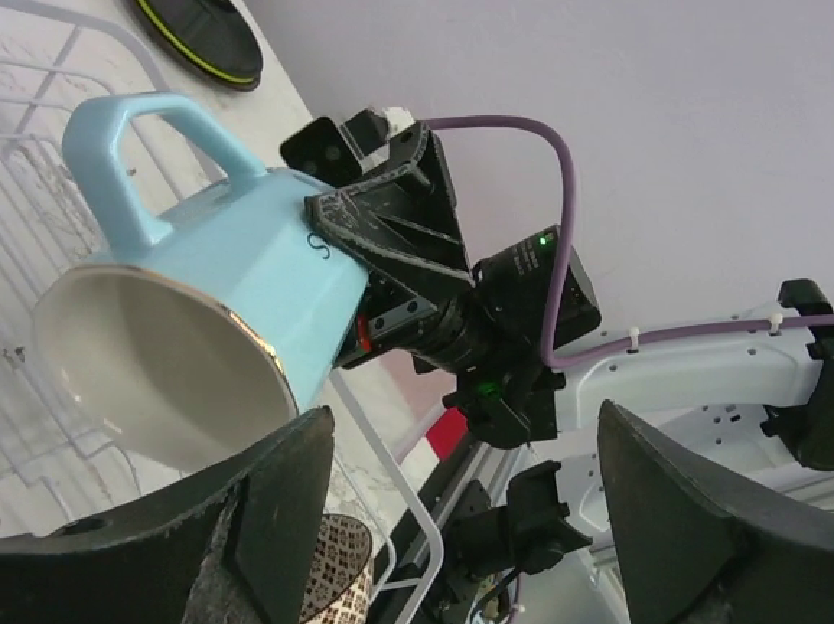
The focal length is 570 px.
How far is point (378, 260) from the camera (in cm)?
21.1
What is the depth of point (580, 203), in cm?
76.0
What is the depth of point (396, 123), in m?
0.333
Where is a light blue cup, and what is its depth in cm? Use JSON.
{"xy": [202, 288], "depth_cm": 15.2}
